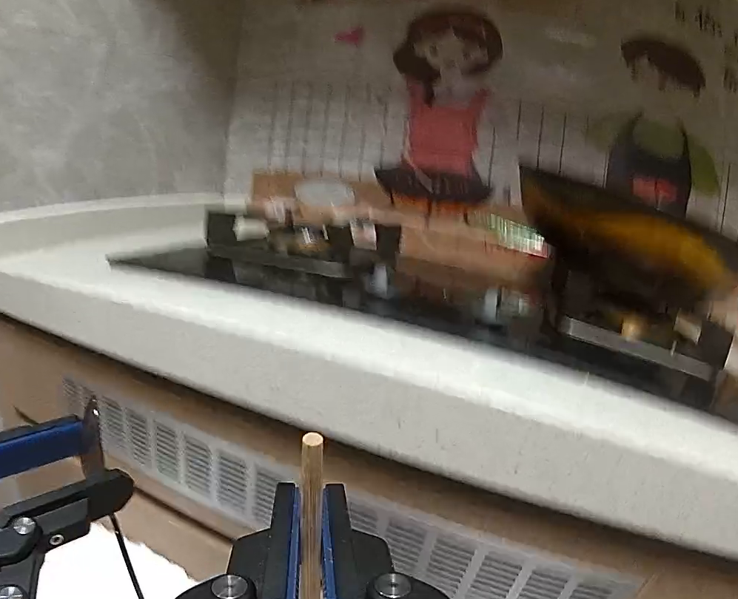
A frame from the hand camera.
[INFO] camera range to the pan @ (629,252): 0.378 m
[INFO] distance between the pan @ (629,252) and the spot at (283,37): 0.781 m
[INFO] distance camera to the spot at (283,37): 0.826 m
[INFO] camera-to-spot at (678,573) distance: 0.216 m
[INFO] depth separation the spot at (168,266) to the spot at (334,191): 0.429 m
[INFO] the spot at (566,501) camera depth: 0.220 m
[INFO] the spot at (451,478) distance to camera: 0.270 m
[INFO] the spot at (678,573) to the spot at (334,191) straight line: 0.793 m
